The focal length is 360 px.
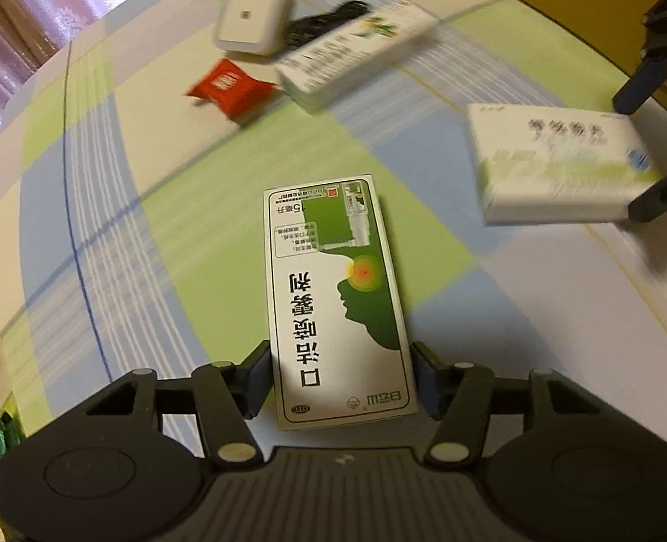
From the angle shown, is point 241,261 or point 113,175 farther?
point 113,175

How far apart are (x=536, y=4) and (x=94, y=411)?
41.4 cm

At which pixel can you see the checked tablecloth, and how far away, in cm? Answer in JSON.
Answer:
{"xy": [166, 223], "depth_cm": 22.0}

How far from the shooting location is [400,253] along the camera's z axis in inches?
7.38

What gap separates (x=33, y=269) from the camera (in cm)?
23.2

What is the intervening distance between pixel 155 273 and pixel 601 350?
0.26 m

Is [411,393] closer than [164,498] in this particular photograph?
No

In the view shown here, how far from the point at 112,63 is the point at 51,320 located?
0.29 metres

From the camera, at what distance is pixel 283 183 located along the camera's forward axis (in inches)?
8.45

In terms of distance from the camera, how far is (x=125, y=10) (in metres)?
0.37

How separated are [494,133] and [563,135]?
0.04 m

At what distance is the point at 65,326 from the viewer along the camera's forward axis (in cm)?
21.0

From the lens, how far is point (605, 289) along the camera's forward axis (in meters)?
0.16

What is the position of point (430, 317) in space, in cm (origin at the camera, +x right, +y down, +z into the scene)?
(4.7, 2.3, 17.4)

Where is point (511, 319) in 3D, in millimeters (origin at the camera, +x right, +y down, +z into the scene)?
(89, 24, 165)

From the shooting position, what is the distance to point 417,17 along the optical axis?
219 mm

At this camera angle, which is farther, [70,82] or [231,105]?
[70,82]

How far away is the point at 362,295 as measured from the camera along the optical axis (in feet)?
0.47
